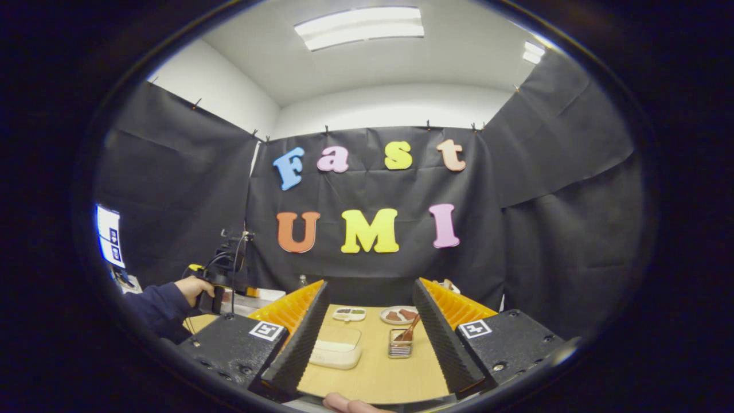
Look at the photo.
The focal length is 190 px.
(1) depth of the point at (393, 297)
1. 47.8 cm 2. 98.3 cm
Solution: 2.
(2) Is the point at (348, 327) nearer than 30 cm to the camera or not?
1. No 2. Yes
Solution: 1.
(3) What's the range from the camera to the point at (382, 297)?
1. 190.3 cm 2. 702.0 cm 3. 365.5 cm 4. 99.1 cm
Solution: 4.
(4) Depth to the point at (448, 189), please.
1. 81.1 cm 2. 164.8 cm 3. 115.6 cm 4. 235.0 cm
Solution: 3.
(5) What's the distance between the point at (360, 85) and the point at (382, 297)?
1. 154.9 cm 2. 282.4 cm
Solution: 2.
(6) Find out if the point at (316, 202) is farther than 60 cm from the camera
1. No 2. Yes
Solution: 2.
